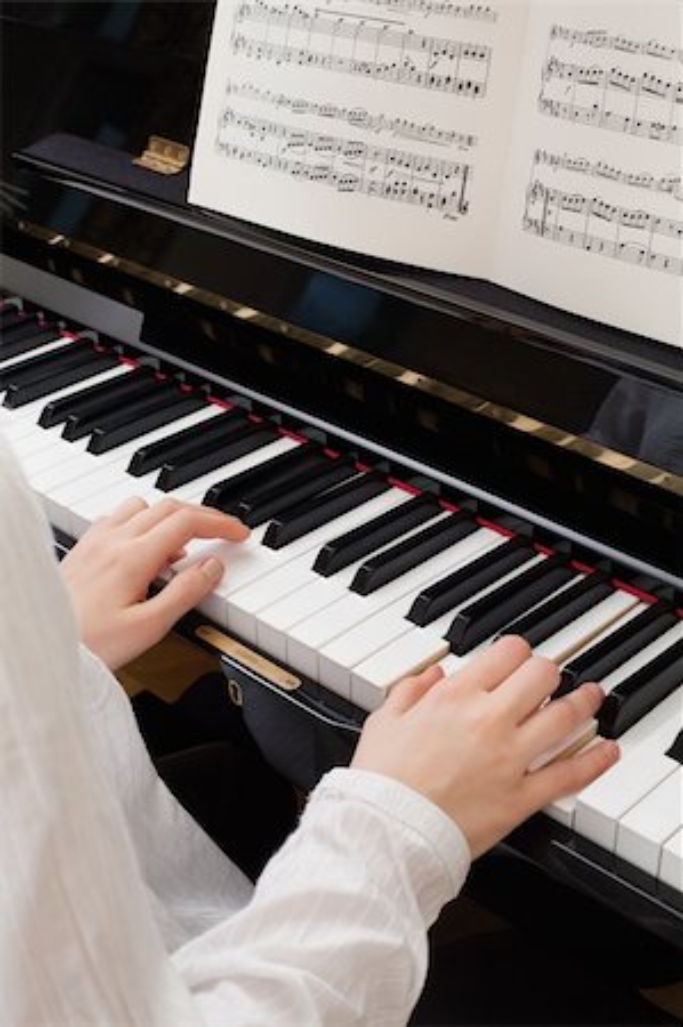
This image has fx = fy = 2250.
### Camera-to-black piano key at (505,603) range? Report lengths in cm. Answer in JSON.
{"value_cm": 128}

